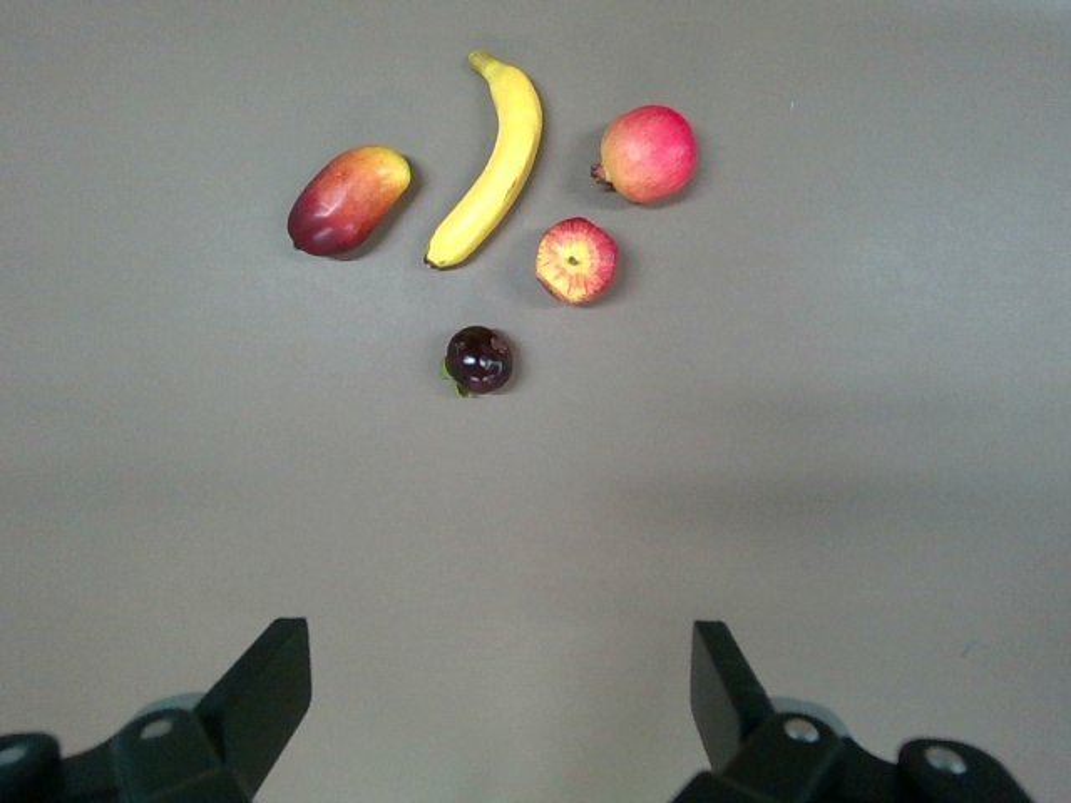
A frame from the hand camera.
If the arm must stay on the far side of the apple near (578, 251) from the red-and-yellow mango-like fruit near (362, 183), which side of the apple should it be on, left or right?
right
To put a marker next to the apple on the side nearest the red-and-yellow mango-like fruit near (362, 183), should it go on the right or left of the apple in the photo?
left
